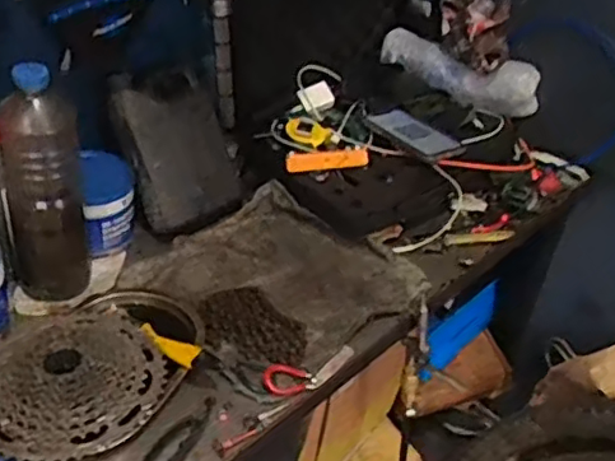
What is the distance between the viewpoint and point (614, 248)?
109.0cm

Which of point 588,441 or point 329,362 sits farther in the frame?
point 588,441

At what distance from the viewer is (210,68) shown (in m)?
0.965

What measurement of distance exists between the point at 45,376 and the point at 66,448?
2.86 inches

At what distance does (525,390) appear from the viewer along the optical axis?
52.23 inches

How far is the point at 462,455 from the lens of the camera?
1230 millimetres

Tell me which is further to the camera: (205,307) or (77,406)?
(205,307)

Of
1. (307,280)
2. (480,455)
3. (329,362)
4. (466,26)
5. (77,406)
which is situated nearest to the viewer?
(77,406)

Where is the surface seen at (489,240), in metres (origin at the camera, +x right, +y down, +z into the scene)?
(0.245, 0.013, 0.951)

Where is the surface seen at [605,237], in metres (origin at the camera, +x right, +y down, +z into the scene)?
(0.458, 0.011, 1.080)

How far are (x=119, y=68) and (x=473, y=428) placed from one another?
0.842 metres

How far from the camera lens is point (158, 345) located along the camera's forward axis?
0.736 m

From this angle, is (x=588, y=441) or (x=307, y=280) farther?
(x=588, y=441)

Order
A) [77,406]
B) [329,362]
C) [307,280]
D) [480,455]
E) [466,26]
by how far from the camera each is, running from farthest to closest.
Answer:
1. [480,455]
2. [466,26]
3. [307,280]
4. [329,362]
5. [77,406]

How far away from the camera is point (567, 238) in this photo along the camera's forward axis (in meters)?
1.117

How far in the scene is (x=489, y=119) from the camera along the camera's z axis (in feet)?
3.387

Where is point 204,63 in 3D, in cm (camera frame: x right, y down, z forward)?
(-13.7, -22.2, 96.7)

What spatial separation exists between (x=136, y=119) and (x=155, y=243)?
15.8cm

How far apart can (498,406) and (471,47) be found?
737 mm

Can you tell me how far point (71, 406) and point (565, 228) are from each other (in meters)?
0.785

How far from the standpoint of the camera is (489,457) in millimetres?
1196

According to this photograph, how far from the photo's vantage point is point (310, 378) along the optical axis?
740 millimetres

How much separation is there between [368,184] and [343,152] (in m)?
0.068
